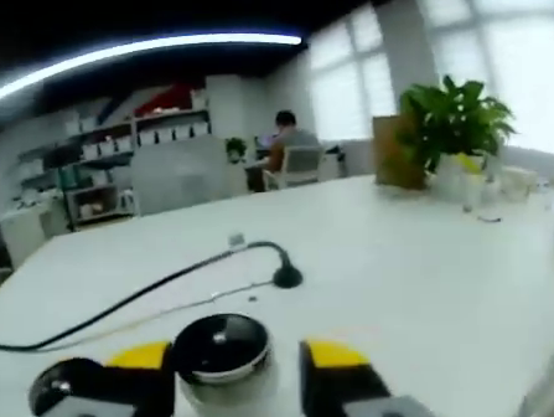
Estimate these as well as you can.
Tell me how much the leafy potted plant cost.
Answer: Can't tell from the photo.
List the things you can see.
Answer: A white table, a black cable, a round container with a shiny dark lid, yellow-and-black gripper fingers, a leafy green plant, a brown board, a seated person, a chair, shelves, windows and a strip light.
i need the depth for the spot at <48, 98>
(Unit: meters) No need to be exact.
Answer: Somewhere near 3.2 m.
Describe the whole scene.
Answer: A gripper with yellow-and-black fingers is positioned around a round container with a shiny dark top, at a large white table with a black cable lying across it. A leafy green plant and a brown board stand toward the right side of the table. Behind it, a person sits with their back to the camera in a room with filled shelves, bright windows and a long light on a dark ceiling.
Distance of the spot at <345, 143> from the lens? (Unit: meters) No need to be exact.
Answer: It's 3.4 m away.
How far away from the viewer does the spot at <340, 253> sit? (Unit: meters) No need to be exact.
Answer: It's roughly 0.4 m from the lens.
Compare the depth of the round seasoning bottle near <227, 384> and the spot at <342, 122>; which is closer to the camera?
Answer: The nearer one is the round seasoning bottle near <227, 384>.
